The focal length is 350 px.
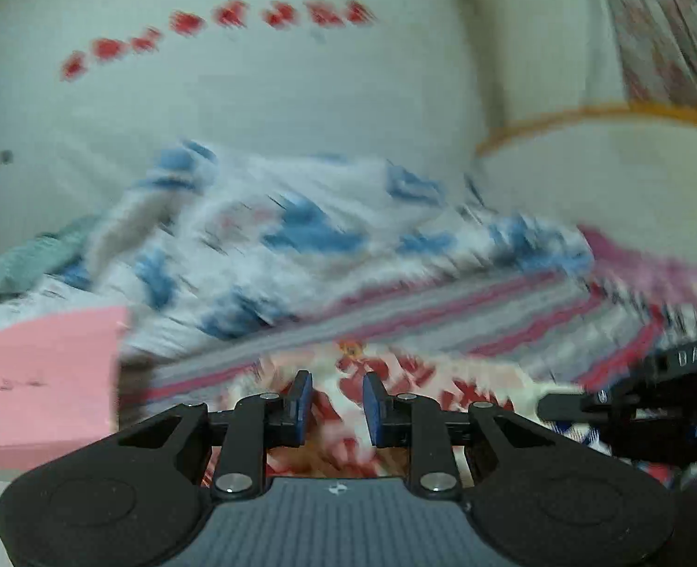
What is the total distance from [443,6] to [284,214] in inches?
58.58

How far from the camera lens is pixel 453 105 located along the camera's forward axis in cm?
144.7

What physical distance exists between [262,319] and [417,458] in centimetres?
64.7

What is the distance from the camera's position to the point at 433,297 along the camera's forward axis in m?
0.73

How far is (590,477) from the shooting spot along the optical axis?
50 millimetres

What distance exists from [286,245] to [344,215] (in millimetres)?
189

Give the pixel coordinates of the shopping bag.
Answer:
[438,380]

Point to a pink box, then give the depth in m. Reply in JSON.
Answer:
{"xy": [47, 380], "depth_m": 0.341}

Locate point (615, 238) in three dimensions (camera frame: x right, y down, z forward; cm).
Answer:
(80.8, -14.2, 81.9)

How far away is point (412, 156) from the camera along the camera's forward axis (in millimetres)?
1451

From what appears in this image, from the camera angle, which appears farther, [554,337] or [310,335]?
[310,335]

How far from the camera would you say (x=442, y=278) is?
795 millimetres

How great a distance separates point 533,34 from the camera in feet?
3.46

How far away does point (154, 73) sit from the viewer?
1.05 meters

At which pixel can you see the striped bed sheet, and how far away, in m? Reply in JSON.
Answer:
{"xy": [501, 306], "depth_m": 0.627}

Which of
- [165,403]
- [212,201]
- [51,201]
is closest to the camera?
[165,403]

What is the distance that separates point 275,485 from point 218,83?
1.46 meters

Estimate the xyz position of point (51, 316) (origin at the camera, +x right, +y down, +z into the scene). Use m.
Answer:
(-0.533, 0.053, 0.455)

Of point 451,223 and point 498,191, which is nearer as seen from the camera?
point 451,223

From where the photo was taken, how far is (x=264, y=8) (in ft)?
3.62
